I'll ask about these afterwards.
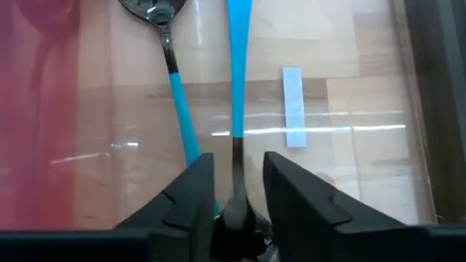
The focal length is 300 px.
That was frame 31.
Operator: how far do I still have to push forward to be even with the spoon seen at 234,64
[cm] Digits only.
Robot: 5.0
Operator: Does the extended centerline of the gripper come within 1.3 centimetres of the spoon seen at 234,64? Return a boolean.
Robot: false
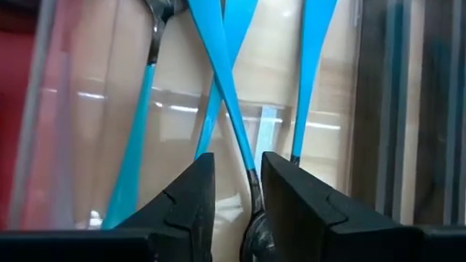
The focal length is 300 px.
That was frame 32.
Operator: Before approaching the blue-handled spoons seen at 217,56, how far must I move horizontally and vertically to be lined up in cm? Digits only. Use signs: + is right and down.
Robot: [-1.0, -3.3]
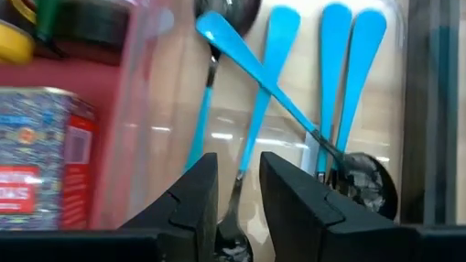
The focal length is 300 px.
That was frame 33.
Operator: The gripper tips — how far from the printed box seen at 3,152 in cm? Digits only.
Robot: 11.1
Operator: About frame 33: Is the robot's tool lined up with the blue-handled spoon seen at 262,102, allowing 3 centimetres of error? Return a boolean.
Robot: true
